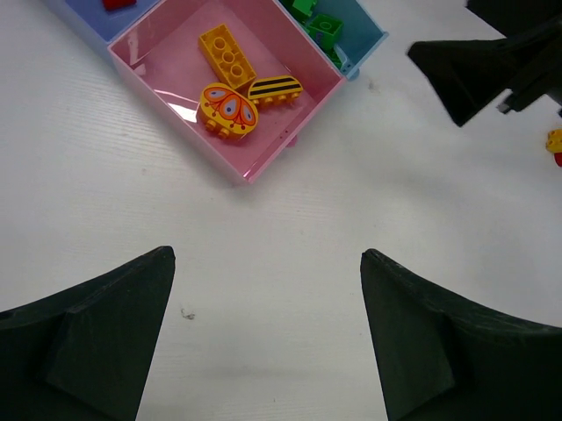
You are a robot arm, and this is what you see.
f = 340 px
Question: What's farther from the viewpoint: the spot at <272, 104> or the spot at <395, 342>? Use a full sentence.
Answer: For the spot at <272, 104> versus the spot at <395, 342>, the deeper object is the spot at <272, 104>.

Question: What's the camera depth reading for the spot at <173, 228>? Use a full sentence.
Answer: Relative to the camera, the spot at <173, 228> sits at a depth of 14.4 inches.

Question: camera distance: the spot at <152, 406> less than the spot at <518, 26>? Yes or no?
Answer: No

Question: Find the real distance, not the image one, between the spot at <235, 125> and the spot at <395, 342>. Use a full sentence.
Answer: The direct distance between the spot at <235, 125> and the spot at <395, 342> works out to 11.4 inches.

